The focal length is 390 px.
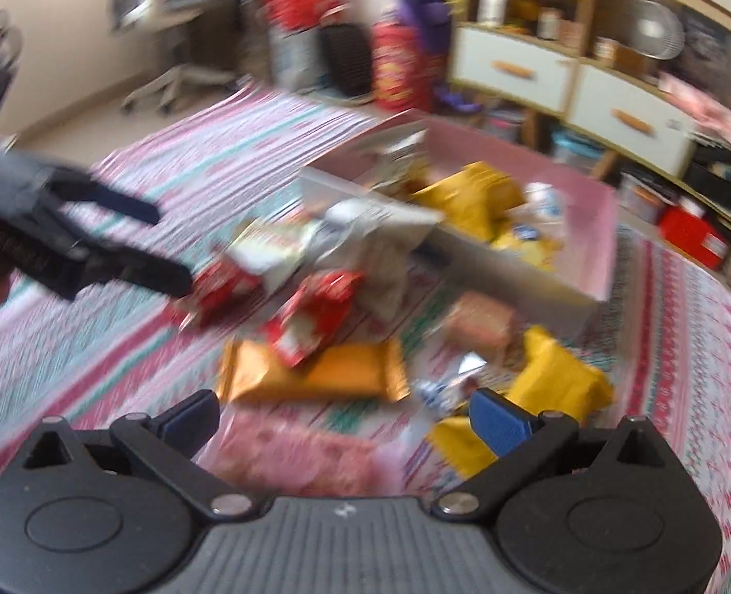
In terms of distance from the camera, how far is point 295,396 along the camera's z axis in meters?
0.208

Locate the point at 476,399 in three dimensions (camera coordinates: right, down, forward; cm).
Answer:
(3.7, 3.4, 12.2)

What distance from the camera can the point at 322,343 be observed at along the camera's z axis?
21.7 cm

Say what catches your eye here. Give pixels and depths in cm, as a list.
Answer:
- flat orange-gold packet (316, 371): 21.1 cm

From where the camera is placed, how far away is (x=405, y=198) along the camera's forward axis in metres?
0.326

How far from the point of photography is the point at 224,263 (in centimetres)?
23.8

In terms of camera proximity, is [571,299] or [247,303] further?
[247,303]

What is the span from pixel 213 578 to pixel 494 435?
92 mm

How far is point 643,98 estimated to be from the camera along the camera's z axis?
29.57 inches

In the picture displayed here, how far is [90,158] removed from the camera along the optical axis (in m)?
1.186

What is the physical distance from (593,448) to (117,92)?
8.406 feet

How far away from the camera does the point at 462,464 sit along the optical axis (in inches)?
6.55

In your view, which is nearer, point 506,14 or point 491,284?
point 491,284

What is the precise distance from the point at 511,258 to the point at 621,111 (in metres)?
1.003

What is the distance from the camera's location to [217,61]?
63.48 inches

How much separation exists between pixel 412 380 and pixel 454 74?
1197 millimetres

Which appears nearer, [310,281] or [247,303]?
[310,281]

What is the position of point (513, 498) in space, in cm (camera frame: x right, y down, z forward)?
(2.5, 3.4, 5.5)
